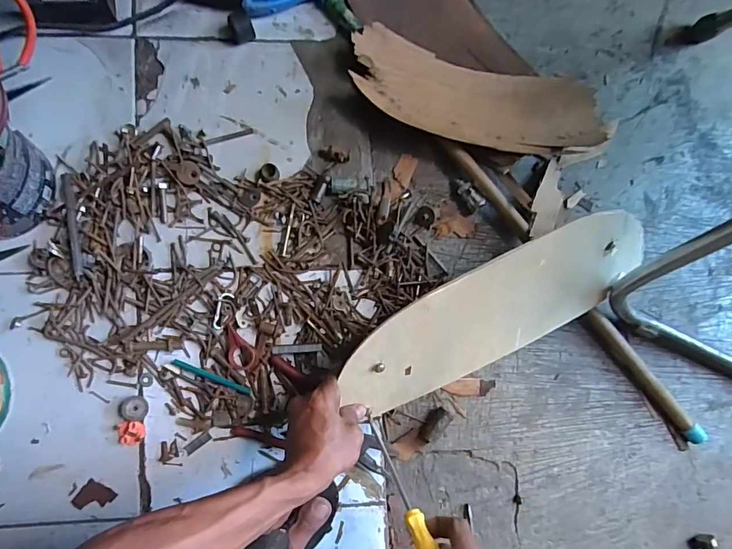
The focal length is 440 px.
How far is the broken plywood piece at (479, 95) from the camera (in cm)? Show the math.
Opposite edges: (357, 61), (610, 134)
Physical size ≈ 34.1 cm
Size in pixels = √((610 − 357)² + (134 − 61)²) = 263 px
Depth = focal length × physical size / size in pixels = 440 × 34.1 / 263 = 57.0 cm
